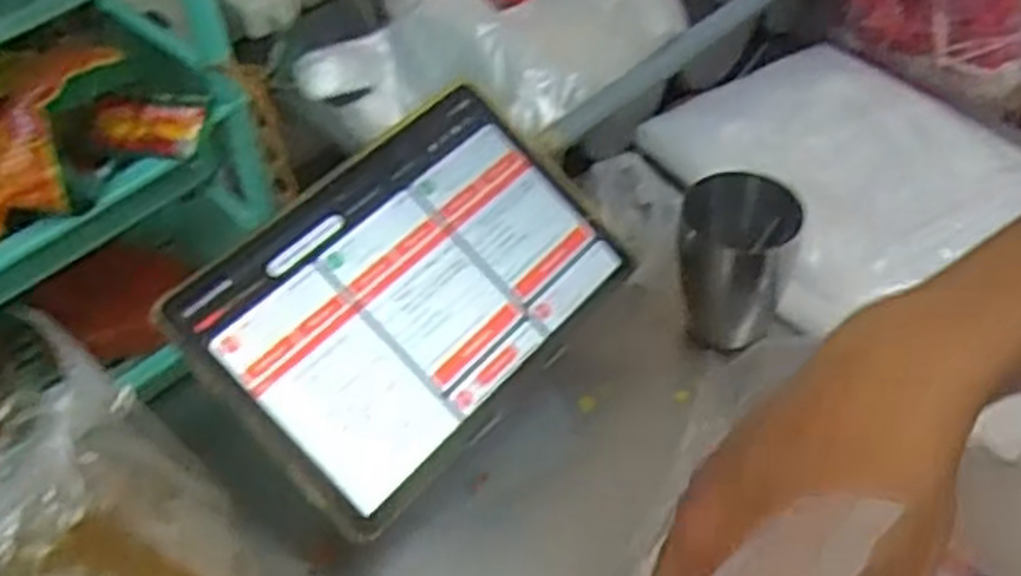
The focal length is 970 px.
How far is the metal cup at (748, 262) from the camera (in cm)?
63.3
